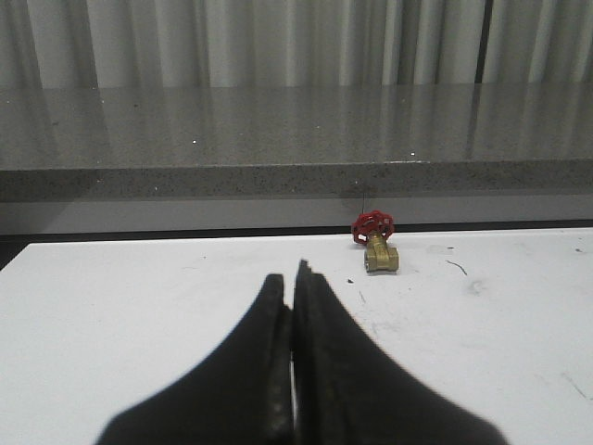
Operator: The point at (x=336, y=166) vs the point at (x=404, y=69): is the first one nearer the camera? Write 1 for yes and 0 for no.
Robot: 1
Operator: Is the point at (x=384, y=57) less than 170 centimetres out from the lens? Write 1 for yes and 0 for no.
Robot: 1
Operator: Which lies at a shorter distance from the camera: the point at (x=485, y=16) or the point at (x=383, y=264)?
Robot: point at (x=383, y=264)
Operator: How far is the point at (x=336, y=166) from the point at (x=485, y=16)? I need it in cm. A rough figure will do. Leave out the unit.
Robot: 73
